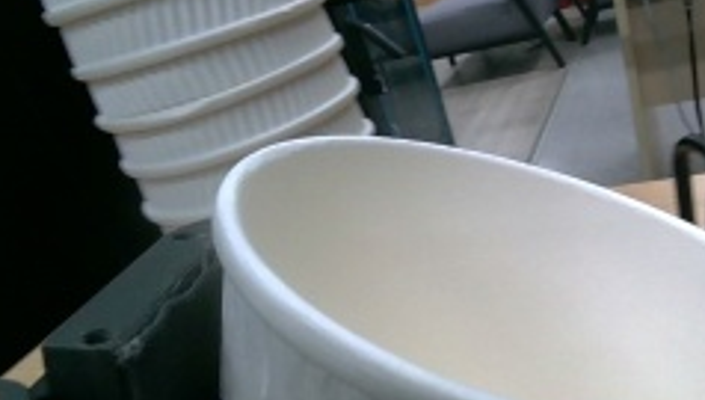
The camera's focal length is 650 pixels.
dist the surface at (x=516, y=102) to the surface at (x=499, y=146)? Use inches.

Around 20.0in, point to point.

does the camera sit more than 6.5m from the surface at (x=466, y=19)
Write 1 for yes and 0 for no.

0

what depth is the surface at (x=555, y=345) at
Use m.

0.093m or so.

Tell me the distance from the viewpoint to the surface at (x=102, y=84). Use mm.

The surface at (x=102, y=84) sits about 190mm away.

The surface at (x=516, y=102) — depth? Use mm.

2883mm.

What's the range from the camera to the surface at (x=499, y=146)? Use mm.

It's about 2472mm away.

